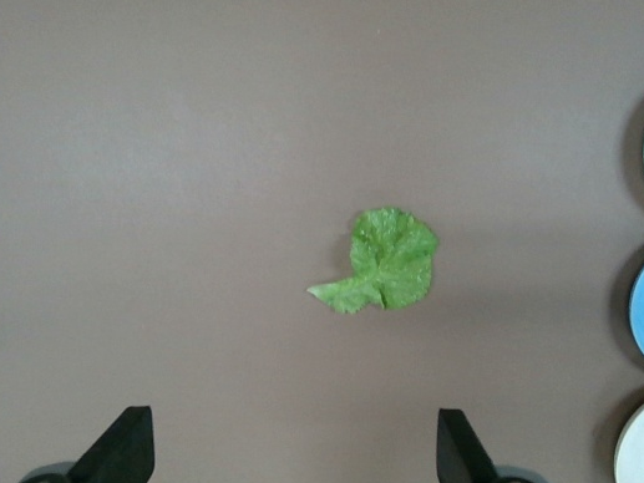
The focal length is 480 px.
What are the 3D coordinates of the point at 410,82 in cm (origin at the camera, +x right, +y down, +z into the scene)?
(10.8, -19.3, 59.1)

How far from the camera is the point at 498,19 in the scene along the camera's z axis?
58.4 centimetres

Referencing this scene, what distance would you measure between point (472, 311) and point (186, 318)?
37.0 cm

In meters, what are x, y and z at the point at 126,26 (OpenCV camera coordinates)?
(-0.234, -0.257, 0.581)

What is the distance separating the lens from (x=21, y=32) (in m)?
0.58

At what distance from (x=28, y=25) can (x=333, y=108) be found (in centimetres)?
37.7

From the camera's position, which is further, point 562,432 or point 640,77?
point 562,432

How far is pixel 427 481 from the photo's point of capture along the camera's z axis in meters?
0.65

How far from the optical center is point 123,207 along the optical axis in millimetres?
603

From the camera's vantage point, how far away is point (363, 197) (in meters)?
0.60

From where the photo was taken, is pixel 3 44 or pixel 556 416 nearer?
pixel 3 44

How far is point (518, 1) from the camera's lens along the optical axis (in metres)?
0.58

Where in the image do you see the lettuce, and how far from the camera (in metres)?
(384, 259), 0.598 metres

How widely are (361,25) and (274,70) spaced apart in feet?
0.39

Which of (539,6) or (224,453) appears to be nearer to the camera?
(539,6)

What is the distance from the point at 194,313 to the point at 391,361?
0.26 meters

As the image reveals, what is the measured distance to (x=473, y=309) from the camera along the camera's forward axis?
62.1 cm

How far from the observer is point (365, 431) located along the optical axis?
637mm
